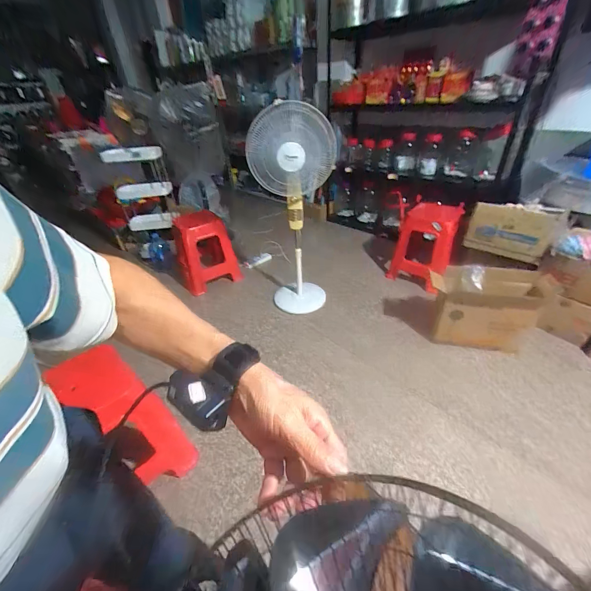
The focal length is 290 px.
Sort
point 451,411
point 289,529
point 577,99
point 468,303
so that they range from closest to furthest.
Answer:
point 289,529, point 451,411, point 468,303, point 577,99

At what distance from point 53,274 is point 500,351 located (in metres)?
1.735

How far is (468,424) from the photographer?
1.202 meters

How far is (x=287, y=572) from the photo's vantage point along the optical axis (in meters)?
0.210

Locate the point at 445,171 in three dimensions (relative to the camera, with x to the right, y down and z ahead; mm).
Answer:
(1076, -892, 2071)

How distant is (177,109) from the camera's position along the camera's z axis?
6.106ft

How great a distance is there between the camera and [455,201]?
7.185 feet

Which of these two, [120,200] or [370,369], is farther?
[120,200]

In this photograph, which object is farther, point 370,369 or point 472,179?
point 472,179

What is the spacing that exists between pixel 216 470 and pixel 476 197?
7.843 feet

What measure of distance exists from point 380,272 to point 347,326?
2.077 feet

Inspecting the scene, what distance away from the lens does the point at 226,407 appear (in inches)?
11.58

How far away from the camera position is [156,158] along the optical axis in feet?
6.760

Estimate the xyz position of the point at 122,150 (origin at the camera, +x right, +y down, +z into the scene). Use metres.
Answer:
(-1.146, -0.963, 1.914)

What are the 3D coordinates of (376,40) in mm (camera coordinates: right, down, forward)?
(477, -1494, 1688)

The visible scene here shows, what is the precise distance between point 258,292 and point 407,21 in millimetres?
1847

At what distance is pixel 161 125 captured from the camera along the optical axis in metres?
2.086

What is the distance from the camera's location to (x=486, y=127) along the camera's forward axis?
1.802m

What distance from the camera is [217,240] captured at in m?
1.971

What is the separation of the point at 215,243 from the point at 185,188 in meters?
0.797

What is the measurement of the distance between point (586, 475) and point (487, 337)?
0.607m

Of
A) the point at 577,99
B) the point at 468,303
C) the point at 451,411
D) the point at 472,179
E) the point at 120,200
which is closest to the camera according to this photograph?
the point at 451,411

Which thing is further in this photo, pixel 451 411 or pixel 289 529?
pixel 451 411
